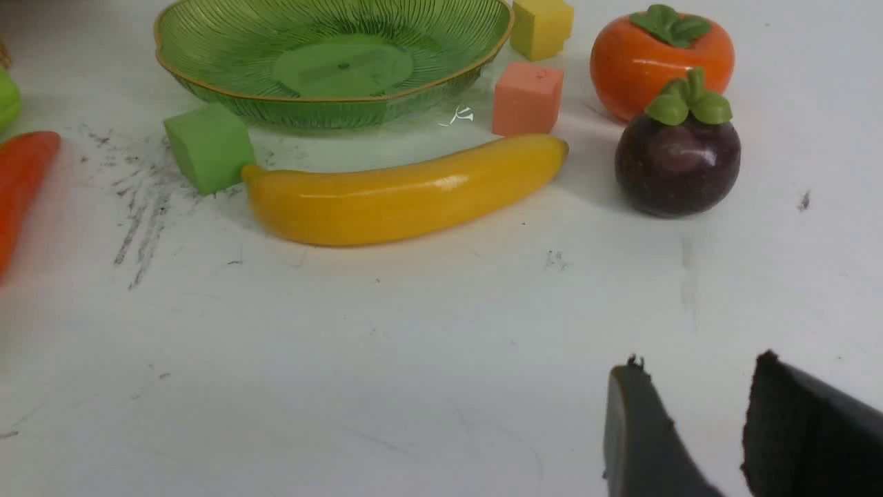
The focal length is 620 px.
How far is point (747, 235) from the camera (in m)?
0.333
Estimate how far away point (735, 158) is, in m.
0.318
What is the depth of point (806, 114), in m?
0.423
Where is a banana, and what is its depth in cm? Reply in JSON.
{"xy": [339, 209], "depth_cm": 30.5}
